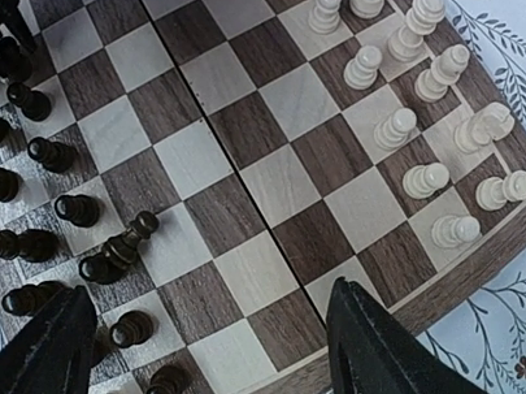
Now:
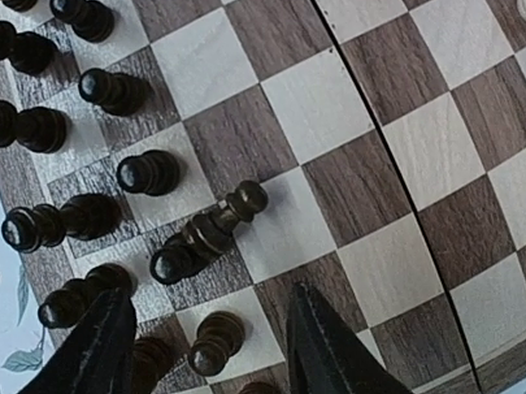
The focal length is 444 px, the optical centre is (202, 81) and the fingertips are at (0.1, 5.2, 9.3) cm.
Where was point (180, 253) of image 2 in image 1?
[100, 261]
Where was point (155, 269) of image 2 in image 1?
[82, 270]
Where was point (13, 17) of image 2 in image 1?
out of view
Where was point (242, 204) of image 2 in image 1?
[141, 227]
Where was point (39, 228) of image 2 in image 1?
[3, 243]
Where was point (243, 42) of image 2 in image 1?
[140, 118]
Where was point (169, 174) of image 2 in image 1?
[91, 211]
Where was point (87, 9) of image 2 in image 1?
[32, 97]
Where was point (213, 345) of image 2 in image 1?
[127, 326]
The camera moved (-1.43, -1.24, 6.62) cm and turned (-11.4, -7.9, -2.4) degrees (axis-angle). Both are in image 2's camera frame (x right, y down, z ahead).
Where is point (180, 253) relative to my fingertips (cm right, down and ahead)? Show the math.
Match in image 1: (100, 261)
Lens distortion: too large to triangulate
Depth ~ 12.3 cm
Right of the camera ~ -0.6 cm
Down from the camera ~ 5.0 cm
Offset = (right, down, depth) - fingertips = (-0.6, 5.0, 12.3) - (0.1, 5.2, 9.3) = (-0.7, -0.2, 3.0) cm
Would the fingertips close on that exact spot? no
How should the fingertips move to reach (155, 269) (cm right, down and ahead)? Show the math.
Match in image 1: (82, 270)
Lens distortion: too large to triangulate
Depth ~ 11.9 cm
Right of the camera ~ -1.3 cm
Down from the camera ~ 5.4 cm
Offset = (right, down, depth) - fingertips = (-1.3, 5.4, 11.9) - (0.1, 5.2, 9.3) = (-1.4, 0.2, 2.6) cm
Would the fingertips close on that exact spot? no
